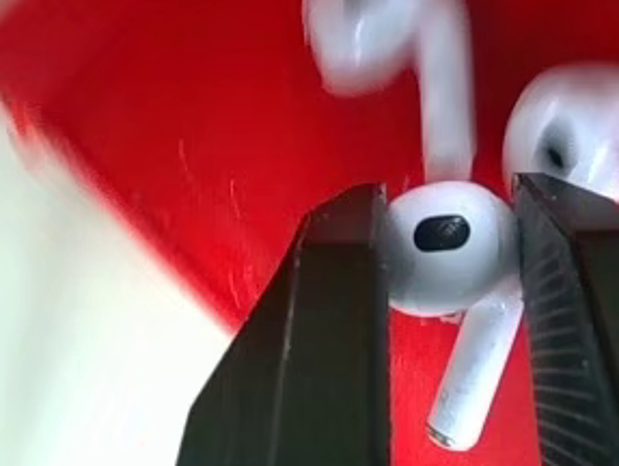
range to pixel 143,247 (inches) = 5.0
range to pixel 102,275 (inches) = 5.1
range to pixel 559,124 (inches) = 4.2
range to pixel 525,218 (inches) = 3.8
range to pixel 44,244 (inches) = 5.1
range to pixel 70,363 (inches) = 5.1
